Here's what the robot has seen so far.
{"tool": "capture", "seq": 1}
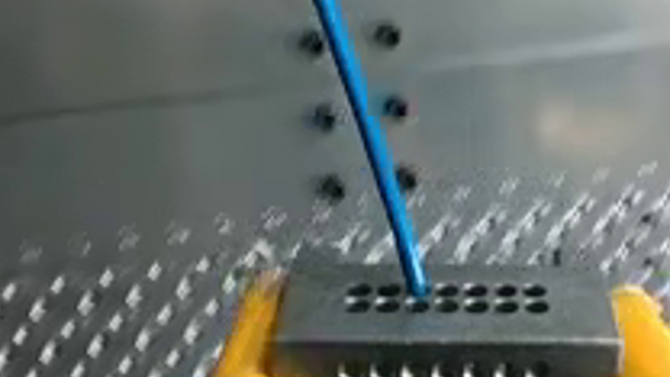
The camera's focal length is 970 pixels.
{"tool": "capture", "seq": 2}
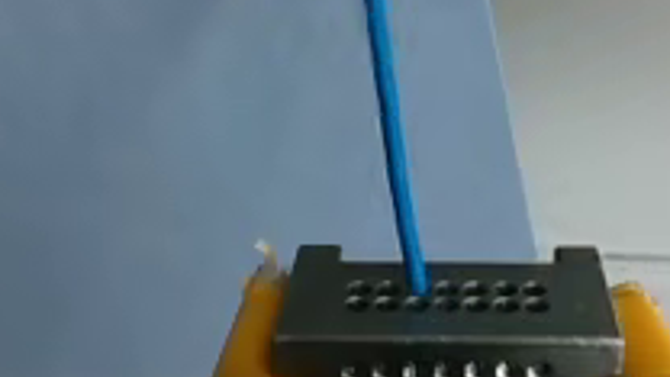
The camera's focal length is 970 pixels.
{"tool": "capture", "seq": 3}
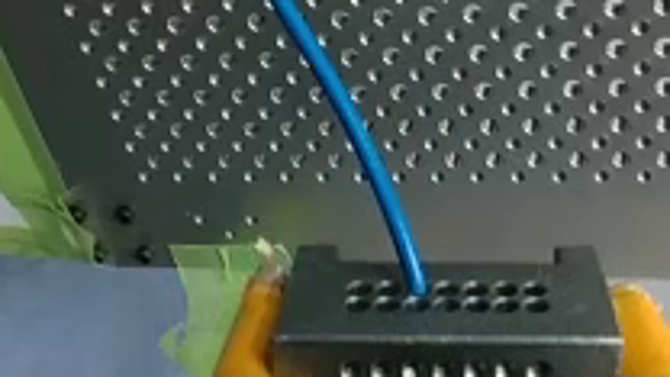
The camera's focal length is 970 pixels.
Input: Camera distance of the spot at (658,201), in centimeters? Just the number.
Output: 45.1
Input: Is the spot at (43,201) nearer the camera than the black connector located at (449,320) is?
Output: no
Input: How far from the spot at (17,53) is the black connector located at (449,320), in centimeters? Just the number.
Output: 42.6
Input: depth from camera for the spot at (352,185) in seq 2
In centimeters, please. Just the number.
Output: 72.6
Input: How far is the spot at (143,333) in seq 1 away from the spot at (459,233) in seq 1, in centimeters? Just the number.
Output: 14.2
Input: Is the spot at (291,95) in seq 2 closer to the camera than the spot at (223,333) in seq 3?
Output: no
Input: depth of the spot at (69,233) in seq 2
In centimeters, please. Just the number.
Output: 78.6
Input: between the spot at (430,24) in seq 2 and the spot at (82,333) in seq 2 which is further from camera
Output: spot at (82,333) in seq 2
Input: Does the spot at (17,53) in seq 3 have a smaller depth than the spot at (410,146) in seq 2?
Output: yes
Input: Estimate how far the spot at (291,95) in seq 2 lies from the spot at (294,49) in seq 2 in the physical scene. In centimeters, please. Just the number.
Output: 3.6
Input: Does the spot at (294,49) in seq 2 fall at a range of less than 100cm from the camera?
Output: yes
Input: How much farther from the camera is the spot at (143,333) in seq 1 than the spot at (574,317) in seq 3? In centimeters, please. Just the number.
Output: 31.6
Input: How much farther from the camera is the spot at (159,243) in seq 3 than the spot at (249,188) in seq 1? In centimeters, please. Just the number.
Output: 15.5
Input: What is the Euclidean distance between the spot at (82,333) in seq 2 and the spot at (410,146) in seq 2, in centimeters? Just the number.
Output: 34.2
